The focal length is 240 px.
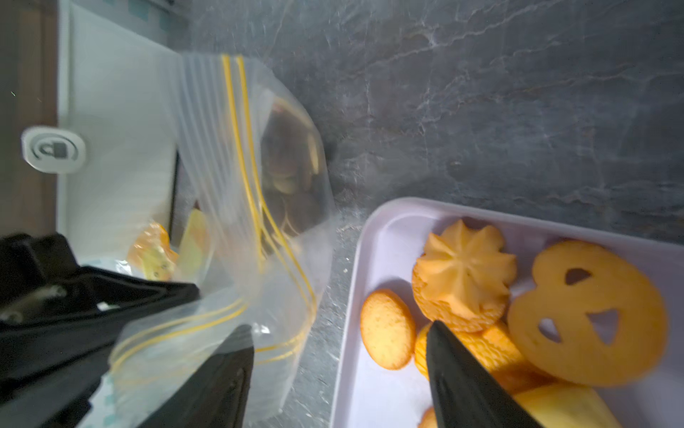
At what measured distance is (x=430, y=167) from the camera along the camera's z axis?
0.463 feet

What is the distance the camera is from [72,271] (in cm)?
12.5

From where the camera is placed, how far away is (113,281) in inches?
5.14

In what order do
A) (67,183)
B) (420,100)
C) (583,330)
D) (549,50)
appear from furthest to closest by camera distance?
(67,183) > (420,100) > (549,50) > (583,330)

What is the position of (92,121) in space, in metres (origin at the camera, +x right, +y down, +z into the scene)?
(-0.314, -0.102, 0.308)

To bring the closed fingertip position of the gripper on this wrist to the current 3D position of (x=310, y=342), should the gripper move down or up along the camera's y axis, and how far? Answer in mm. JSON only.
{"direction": "down", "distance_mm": 57}

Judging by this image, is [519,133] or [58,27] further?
[58,27]

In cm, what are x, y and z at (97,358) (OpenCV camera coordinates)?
(-11.7, 6.9, 11.7)

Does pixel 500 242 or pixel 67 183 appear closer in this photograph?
pixel 500 242

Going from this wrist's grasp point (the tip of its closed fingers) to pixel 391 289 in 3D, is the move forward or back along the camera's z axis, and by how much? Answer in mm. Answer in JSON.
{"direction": "forward", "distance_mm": 57}

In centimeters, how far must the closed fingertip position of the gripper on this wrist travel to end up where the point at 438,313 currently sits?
5.6

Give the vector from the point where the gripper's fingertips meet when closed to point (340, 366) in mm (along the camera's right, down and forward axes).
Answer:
(2, 55, 76)

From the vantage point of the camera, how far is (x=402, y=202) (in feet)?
0.45

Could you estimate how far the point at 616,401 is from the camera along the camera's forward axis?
3.67 inches

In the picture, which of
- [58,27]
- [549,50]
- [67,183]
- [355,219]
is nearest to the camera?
[549,50]

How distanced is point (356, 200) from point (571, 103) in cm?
11.9

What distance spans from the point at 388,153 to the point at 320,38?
115 millimetres

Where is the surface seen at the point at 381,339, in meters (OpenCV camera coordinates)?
(0.027, 0.074, 0.143)

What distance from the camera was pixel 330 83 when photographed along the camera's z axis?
0.19 m

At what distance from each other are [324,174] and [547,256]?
142 millimetres

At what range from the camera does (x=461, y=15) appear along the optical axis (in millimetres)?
131

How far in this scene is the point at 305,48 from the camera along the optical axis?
21.0cm

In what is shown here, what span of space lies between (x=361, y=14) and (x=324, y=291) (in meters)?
0.20

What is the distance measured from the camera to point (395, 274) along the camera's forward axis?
5.92 inches

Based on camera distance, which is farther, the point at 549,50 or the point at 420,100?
the point at 420,100

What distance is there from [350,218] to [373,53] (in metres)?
0.11

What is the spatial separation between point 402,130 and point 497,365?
0.12m
